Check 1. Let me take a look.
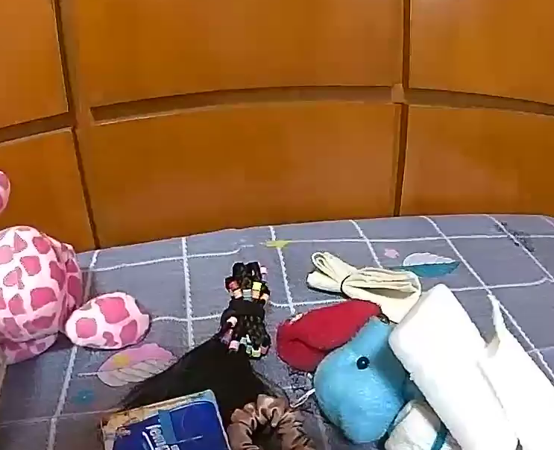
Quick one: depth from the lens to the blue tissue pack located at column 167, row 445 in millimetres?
Roughly 247 millimetres.
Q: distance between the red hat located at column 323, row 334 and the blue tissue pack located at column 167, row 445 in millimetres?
Roughly 126 millimetres.
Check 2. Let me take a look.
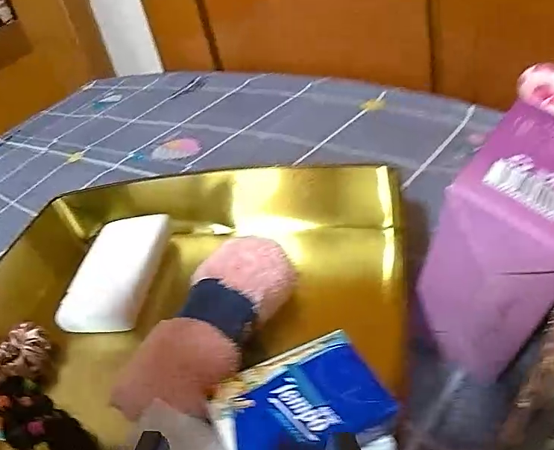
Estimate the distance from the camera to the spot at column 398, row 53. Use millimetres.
Roughly 535 millimetres.
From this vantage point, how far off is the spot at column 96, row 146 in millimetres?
Roughly 573 millimetres.
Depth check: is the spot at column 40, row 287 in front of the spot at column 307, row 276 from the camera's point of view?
No.
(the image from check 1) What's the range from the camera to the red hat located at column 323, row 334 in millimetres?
Roughly 303 millimetres.
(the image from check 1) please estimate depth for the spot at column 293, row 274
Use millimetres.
Roughly 462 millimetres.
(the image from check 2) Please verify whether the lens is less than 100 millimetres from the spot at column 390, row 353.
No.
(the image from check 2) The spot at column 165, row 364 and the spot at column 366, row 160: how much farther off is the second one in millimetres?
Roughly 195 millimetres.
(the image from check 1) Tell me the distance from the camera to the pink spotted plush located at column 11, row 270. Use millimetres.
Roughly 295 millimetres.
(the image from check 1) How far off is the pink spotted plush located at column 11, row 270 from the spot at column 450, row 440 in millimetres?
Roughly 316 millimetres.
